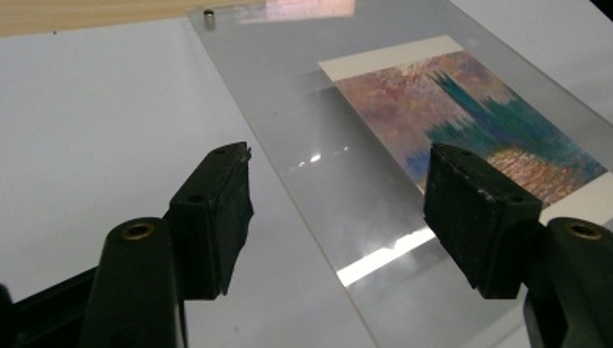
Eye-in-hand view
Is pixel <206, 177> or is pixel <382, 90> the farther one from the camera?
pixel <382, 90>

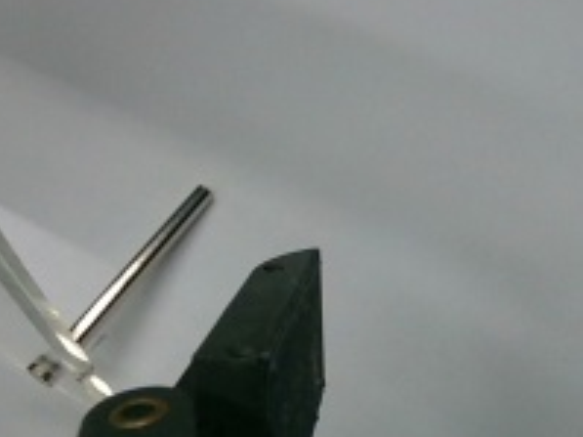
Is pixel <247, 71> or is pixel <443, 321> the farther one from the camera?
pixel <247, 71>

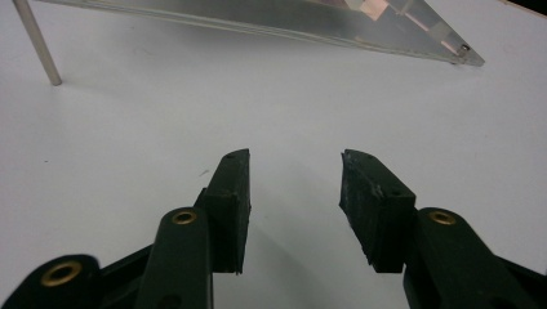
Is pixel <98, 183> or is pixel <290, 77> the farther one from the camera?
pixel <290, 77>

